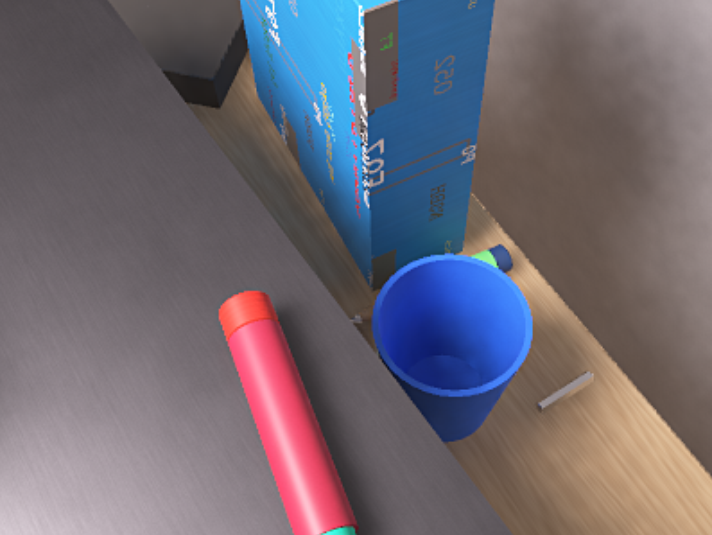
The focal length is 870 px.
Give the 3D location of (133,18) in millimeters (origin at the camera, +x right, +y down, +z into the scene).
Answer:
(-151, -169, 590)

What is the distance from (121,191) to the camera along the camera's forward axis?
350mm

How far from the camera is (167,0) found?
0.599 meters

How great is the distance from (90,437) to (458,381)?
226 millimetres

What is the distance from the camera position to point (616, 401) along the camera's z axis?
1.528ft

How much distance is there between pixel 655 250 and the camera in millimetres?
785

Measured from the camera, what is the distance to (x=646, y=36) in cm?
65.9

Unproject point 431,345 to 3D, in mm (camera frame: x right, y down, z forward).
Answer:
(41, 42, 471)

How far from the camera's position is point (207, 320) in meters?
0.318

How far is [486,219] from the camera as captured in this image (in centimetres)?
53.0

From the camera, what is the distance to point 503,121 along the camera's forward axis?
925 millimetres

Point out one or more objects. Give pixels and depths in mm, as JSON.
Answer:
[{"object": "box", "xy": [359, 24], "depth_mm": 335}, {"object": "cup", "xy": [452, 338], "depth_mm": 465}, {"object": "marker", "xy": [300, 462], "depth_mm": 269}]
